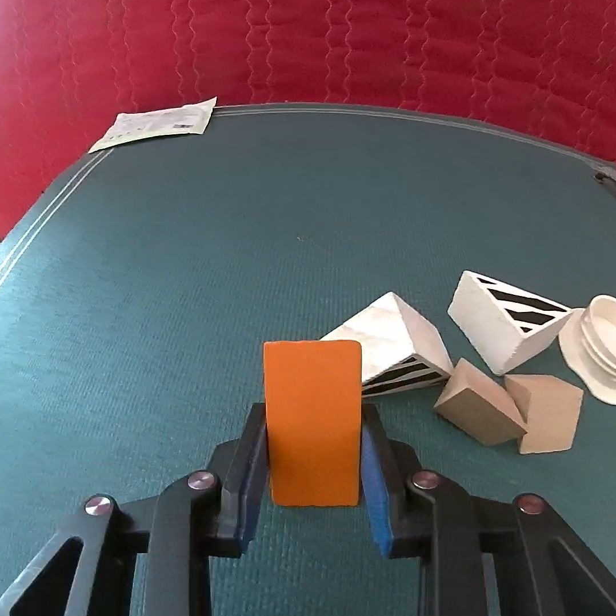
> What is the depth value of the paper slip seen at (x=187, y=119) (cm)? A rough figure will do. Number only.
34
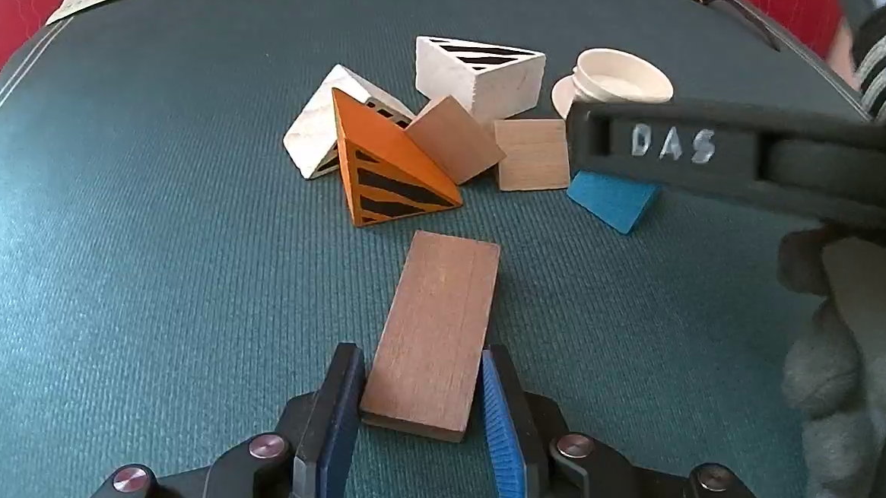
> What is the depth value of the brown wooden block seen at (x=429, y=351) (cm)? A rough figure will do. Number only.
12
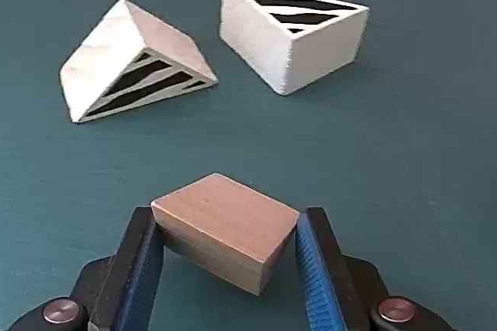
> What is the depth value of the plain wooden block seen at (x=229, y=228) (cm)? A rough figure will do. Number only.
11
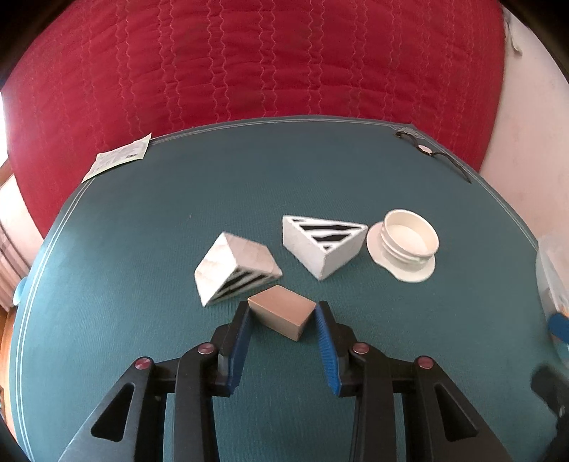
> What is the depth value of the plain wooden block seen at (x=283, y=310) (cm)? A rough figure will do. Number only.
11
